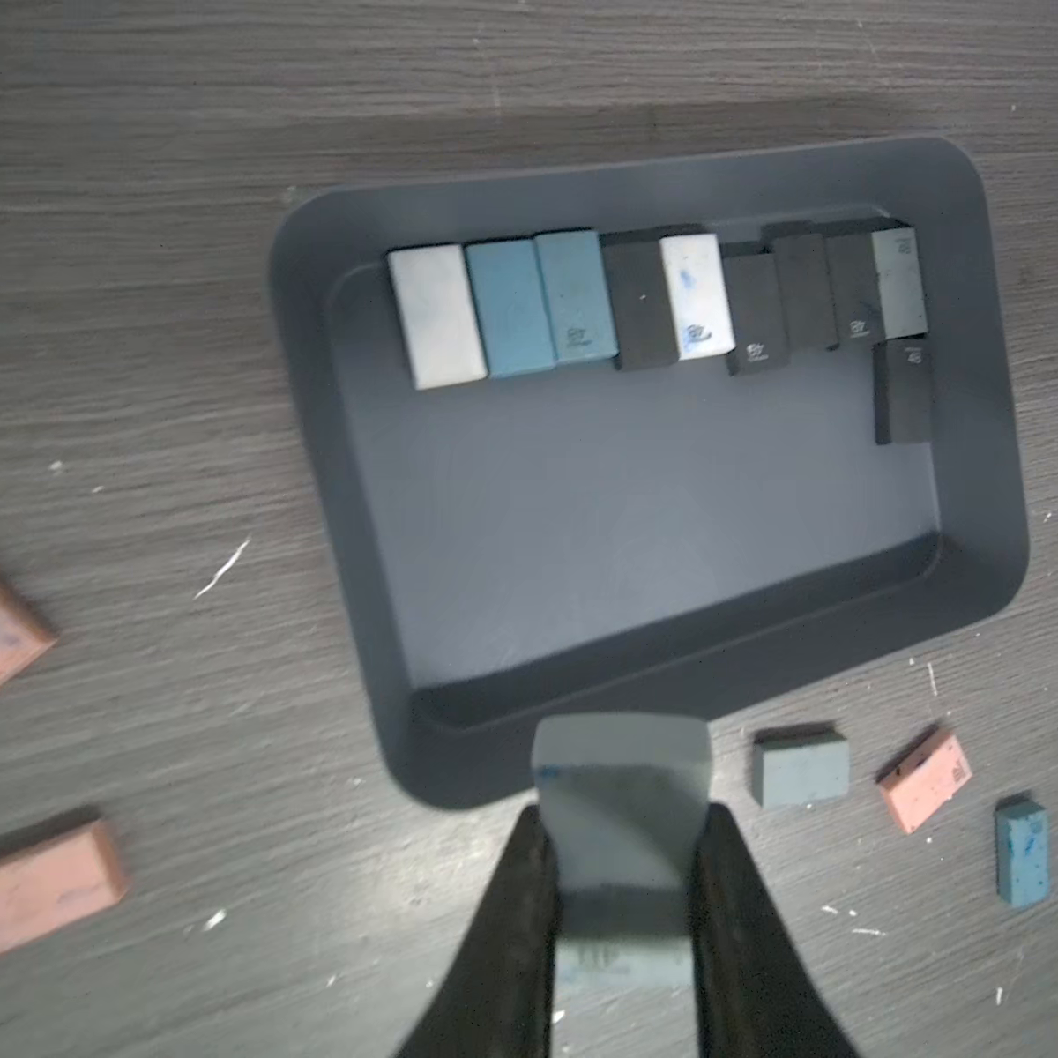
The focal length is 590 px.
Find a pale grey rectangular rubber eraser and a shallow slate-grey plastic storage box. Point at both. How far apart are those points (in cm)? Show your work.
Pale grey rectangular rubber eraser: at (801, 765), depth ≈ 26.4 cm
Shallow slate-grey plastic storage box: at (666, 541), depth ≈ 24.9 cm
Offset in the image plane ≈ 11.3 cm
Depth offset = 26.4 - 24.9 = 1.5 cm
Distance = √(offset in the image plane² + depth offset²) = √(11.3² + 1.5²) = 11.4 cm
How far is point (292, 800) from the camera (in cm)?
21.4
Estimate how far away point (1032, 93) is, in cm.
30.0
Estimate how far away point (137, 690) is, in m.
0.199
